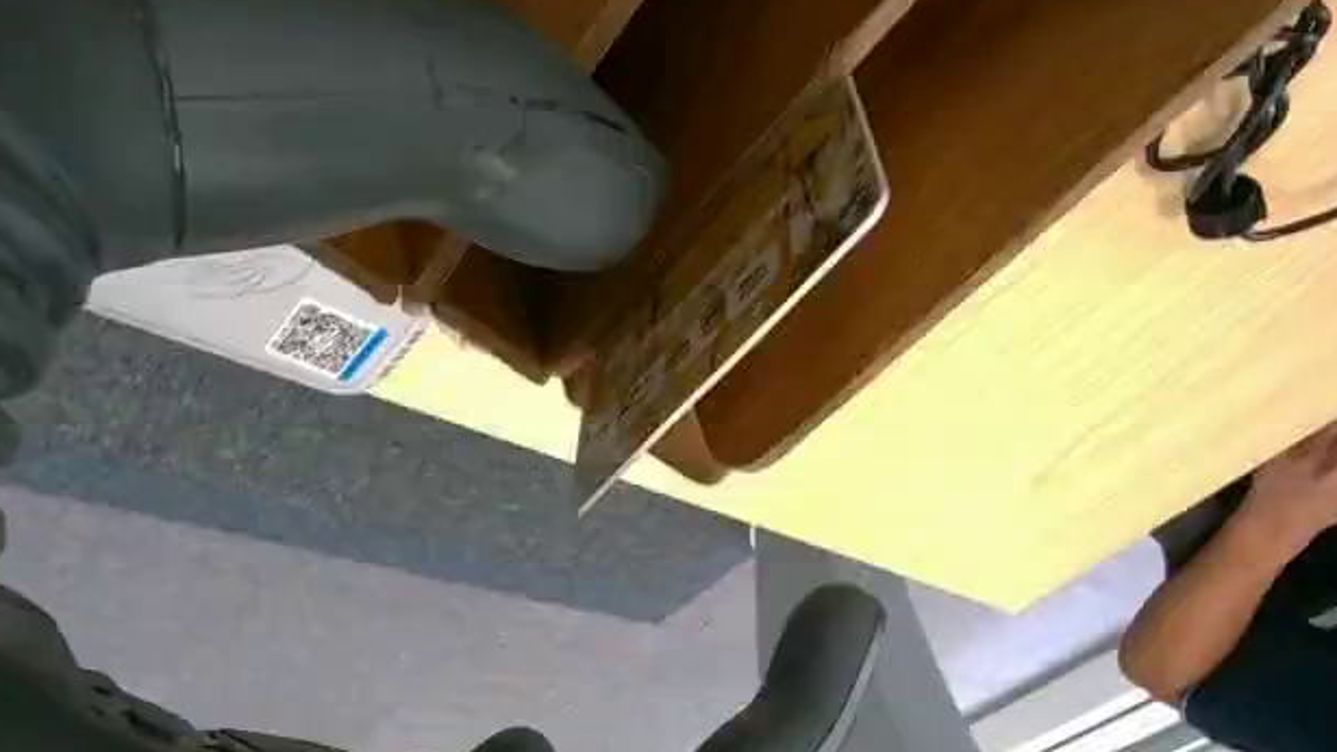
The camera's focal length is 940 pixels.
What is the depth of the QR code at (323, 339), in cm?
24.3
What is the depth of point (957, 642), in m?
2.578
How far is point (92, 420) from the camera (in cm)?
127.1
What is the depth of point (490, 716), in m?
2.385
